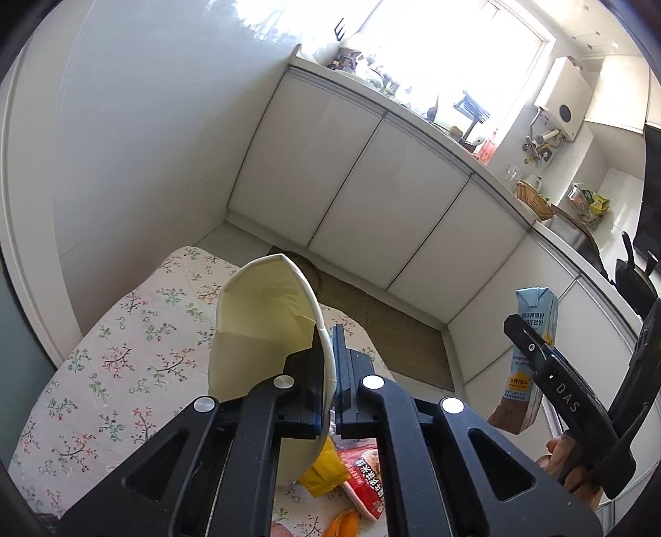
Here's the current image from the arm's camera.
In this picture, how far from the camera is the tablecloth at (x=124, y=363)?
about 0.253 meters
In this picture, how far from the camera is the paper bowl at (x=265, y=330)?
about 0.117 meters
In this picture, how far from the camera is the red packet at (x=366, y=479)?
about 0.254 meters
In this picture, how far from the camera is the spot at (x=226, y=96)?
about 0.521 meters
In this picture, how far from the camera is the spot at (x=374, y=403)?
about 0.069 meters
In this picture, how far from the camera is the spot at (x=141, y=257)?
about 0.539 meters
